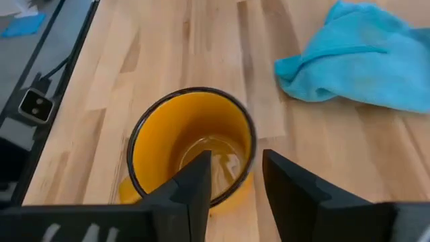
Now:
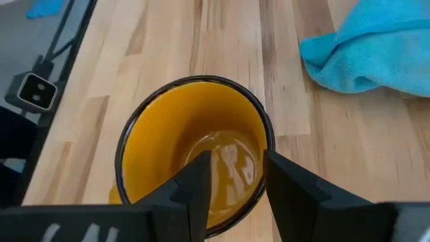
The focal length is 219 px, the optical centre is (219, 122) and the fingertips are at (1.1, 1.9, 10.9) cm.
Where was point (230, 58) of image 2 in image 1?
[215, 75]
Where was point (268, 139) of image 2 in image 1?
[253, 140]
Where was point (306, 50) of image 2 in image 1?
[278, 68]
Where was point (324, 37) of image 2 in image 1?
[292, 58]
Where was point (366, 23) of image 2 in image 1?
[323, 47]
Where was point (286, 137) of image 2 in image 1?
[265, 139]
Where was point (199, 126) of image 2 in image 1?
[193, 130]
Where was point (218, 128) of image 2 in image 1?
[209, 131]
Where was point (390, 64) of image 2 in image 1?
[341, 78]
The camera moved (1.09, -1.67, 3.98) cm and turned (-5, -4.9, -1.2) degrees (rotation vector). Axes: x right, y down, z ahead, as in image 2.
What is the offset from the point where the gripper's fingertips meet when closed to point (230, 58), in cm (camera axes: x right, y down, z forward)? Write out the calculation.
Match in image 1: (215, 75)
Lens distortion: small
Without the rotation = (215, 75) rotated by (5, 4.9, 1.2) degrees = (235, 55)
Parallax in x = 235 - 230 = 5 px, too small to triangulate
Estimated depth ≈ 28.9 cm
Right of the camera = (x - centre x) * depth / focal length = (230 - 219) * 28.9 / 219 = 1.5 cm
Down from the camera = (y - centre y) * depth / focal length = (58 - 122) * 28.9 / 219 = -8.4 cm
Offset = (right, down, depth) - fingertips = (1.5, -8.4, 28.9) - (1.1, 1.9, 10.9) = (0.4, -10.3, 18.0) cm
Is that point where the fingertips would close? no
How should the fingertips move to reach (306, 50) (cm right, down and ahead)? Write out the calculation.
Match in image 1: (278, 68)
Lens distortion: small
Without the rotation = (278, 68) rotated by (5, 4.9, 1.2) degrees = (302, 47)
Parallax in x = 302 - 306 = -4 px, too small to triangulate
Estimated depth ≈ 23.6 cm
Right of the camera = (x - centre x) * depth / focal length = (306 - 219) * 23.6 / 219 = 9.4 cm
Down from the camera = (y - centre y) * depth / focal length = (50 - 122) * 23.6 / 219 = -7.8 cm
Offset = (right, down, depth) - fingertips = (9.4, -7.8, 23.6) - (1.1, 1.9, 10.9) = (8.3, -9.7, 12.7) cm
Is that point where the fingertips would close? no
